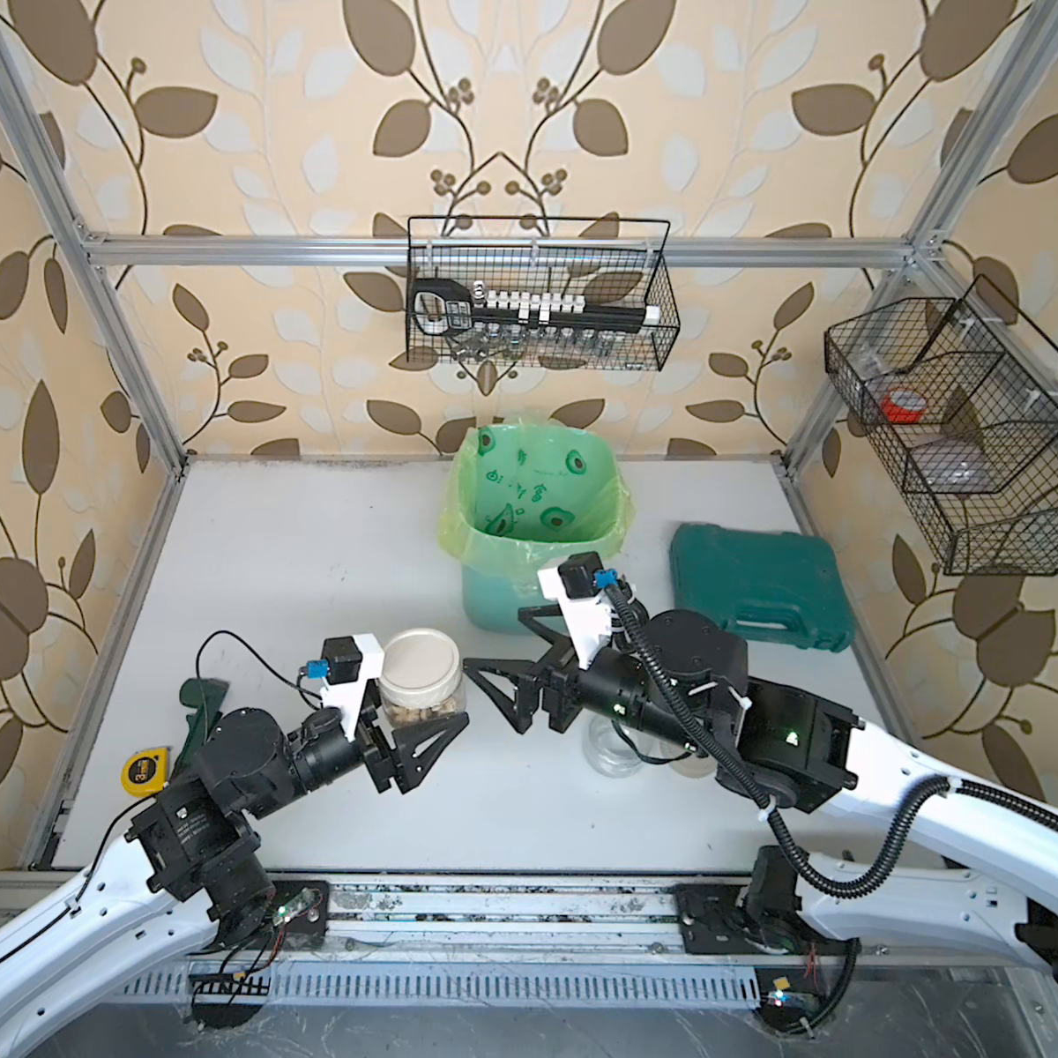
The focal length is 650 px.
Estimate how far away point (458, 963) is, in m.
0.726
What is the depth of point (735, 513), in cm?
113.7
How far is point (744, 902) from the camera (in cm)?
74.0
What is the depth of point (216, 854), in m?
0.528
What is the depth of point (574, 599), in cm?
53.3
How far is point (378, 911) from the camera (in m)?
0.759
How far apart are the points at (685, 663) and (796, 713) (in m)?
0.107
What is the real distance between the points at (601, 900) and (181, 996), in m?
0.482
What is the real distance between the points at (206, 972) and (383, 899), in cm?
21.3
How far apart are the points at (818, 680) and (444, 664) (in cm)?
65.6
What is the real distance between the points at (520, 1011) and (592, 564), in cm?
51.8
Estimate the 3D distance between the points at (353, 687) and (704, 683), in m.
0.280
